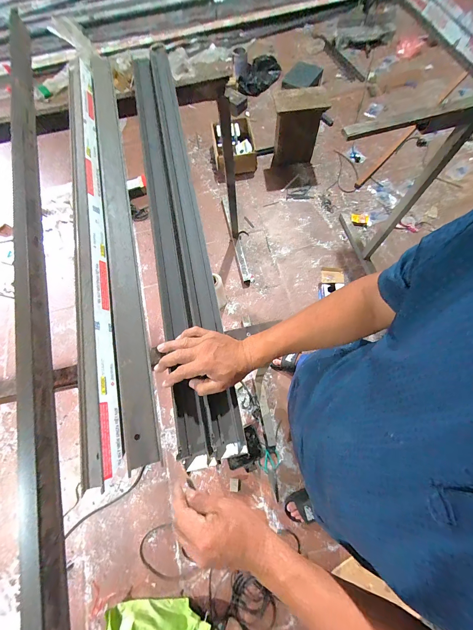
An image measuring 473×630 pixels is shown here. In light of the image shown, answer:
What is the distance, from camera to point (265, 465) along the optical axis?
1.178 meters

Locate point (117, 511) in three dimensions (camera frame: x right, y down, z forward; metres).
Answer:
(-0.535, 0.886, 1.160)

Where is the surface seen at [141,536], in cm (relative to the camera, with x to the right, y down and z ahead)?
(-41.6, 97.3, 112.8)

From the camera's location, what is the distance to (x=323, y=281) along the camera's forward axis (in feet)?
4.540

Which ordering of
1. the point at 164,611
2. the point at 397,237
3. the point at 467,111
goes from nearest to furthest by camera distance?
the point at 467,111, the point at 164,611, the point at 397,237

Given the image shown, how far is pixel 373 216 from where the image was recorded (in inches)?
63.75

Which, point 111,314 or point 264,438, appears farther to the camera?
point 264,438

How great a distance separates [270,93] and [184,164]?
1775mm

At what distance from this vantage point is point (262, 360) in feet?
1.437

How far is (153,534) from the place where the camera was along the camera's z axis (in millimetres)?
1118

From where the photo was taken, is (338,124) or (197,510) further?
(338,124)

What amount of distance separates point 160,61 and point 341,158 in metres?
1.434

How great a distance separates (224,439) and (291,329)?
0.216 m

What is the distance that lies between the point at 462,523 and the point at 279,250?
1.482 metres

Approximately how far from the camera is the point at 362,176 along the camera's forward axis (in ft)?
5.685

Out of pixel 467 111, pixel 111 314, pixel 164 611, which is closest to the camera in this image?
pixel 111 314

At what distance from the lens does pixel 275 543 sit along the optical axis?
0.327 meters

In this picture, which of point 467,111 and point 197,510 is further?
point 467,111

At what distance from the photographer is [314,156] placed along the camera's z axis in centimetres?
178.1

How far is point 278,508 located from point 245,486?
0.168 m

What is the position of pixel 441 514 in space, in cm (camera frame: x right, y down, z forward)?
(16.0, 15.6, 20.2)

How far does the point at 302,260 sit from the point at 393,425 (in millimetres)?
1385

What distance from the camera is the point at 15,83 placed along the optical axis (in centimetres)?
76.5
